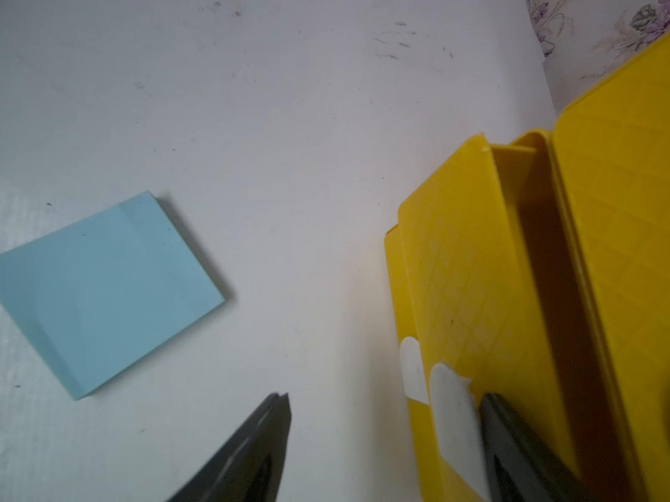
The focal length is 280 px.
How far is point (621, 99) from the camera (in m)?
0.08
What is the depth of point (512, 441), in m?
0.07
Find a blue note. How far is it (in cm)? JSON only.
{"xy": [103, 288], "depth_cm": 15.5}
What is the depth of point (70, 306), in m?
0.15
